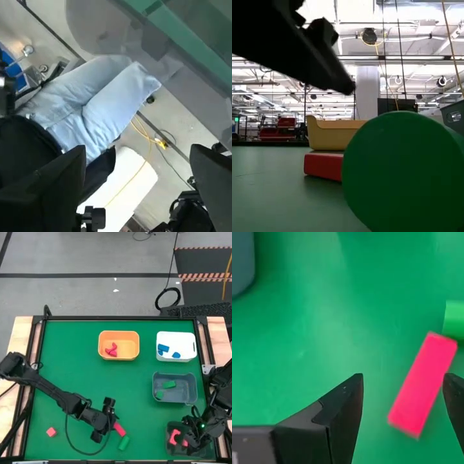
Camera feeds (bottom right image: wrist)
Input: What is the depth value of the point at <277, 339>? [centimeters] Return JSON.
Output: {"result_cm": 22.1}
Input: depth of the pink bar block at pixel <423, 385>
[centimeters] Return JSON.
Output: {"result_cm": 14.1}
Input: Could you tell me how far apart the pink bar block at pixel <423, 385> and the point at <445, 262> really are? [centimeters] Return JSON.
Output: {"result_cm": 13.2}
